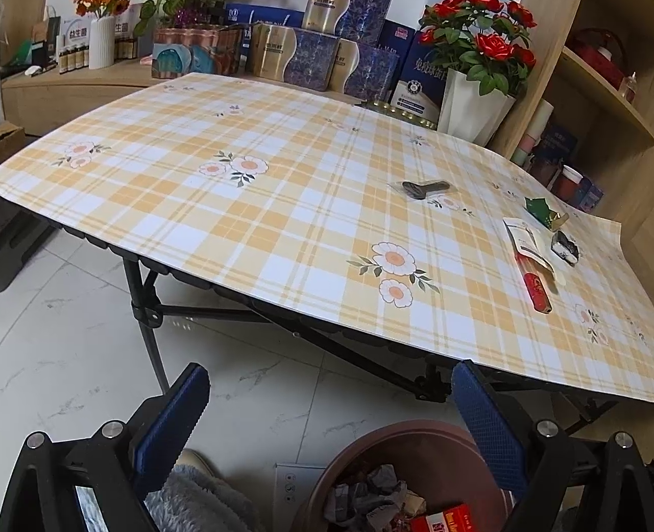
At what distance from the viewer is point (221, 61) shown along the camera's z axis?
64.1cm

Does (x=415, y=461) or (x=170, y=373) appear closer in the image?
(x=415, y=461)

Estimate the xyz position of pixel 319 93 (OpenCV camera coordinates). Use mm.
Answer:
(-19, -460, 749)

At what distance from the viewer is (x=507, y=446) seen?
63mm

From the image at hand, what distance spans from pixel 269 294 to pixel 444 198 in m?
0.277

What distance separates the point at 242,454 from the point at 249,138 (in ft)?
1.801

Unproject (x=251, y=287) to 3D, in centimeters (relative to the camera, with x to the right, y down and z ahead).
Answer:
(-4.7, 1.3, 19.2)

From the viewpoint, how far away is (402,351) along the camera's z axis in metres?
0.197

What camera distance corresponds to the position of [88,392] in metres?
0.485

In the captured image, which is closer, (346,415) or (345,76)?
(346,415)

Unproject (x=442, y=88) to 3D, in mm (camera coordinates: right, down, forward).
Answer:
(337, -524, 773)

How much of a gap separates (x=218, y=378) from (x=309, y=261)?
1.685ft

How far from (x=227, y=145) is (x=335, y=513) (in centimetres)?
41.8

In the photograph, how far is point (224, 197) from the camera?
9.97 inches

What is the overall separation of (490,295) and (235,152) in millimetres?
294

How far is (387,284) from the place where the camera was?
0.227 metres

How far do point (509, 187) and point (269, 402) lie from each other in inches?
25.78

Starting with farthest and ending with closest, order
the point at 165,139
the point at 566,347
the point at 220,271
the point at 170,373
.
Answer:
the point at 170,373 > the point at 165,139 > the point at 566,347 > the point at 220,271

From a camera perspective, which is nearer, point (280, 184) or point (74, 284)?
point (280, 184)

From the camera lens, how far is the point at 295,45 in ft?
2.247

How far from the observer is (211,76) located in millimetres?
569

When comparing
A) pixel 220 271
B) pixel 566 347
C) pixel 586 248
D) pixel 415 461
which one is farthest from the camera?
pixel 586 248

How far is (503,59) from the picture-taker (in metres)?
0.435
